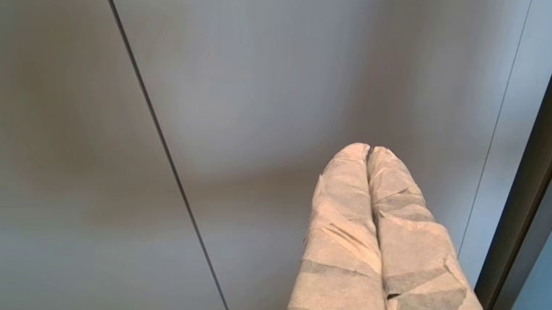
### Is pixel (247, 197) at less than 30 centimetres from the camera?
no

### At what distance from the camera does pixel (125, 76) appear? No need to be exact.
50 centimetres or so.

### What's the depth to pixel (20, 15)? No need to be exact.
About 45 centimetres.

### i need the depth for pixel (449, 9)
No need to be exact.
About 52 centimetres.

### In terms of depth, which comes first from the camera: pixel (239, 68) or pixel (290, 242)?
Pixel (239, 68) is the nearer one.

